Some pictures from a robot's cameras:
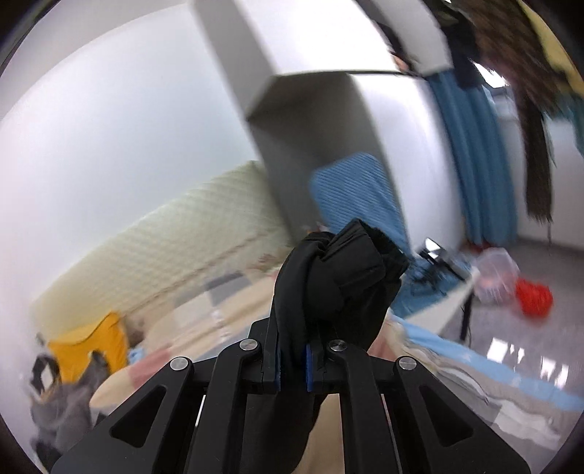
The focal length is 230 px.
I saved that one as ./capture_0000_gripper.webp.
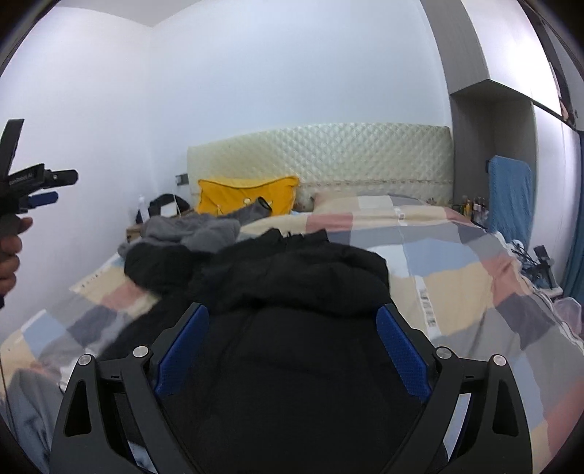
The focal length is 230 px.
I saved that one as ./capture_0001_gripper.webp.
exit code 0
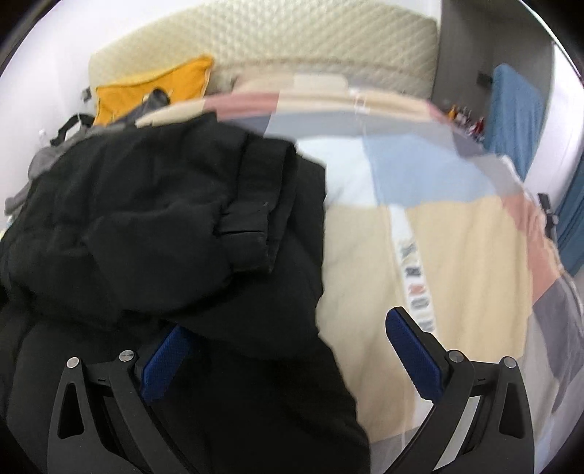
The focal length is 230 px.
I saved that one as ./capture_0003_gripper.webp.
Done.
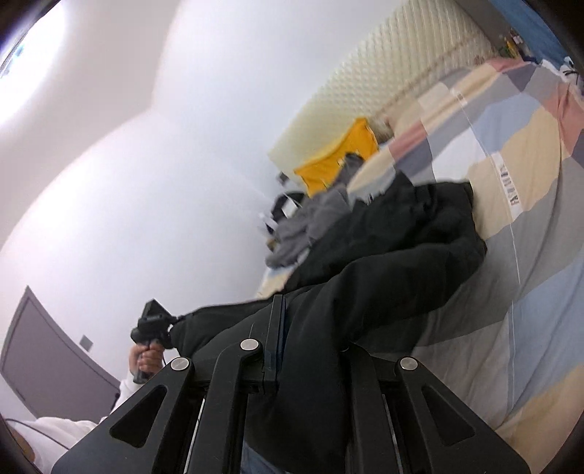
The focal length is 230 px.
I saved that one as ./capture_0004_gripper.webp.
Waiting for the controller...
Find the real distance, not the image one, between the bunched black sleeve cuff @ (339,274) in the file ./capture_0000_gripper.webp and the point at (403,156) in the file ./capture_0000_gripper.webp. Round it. 102 centimetres
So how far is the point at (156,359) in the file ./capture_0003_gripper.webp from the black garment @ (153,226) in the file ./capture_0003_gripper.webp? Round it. 5 centimetres
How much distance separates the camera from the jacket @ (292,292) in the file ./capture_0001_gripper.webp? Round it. 40 centimetres
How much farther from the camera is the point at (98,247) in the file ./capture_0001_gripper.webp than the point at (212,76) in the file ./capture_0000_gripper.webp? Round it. 15 centimetres
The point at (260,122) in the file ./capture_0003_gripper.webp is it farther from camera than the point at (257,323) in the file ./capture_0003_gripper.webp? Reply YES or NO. YES
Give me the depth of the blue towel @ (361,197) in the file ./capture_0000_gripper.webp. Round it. 80 centimetres
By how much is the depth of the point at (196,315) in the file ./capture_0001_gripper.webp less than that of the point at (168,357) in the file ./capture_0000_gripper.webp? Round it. 48 centimetres
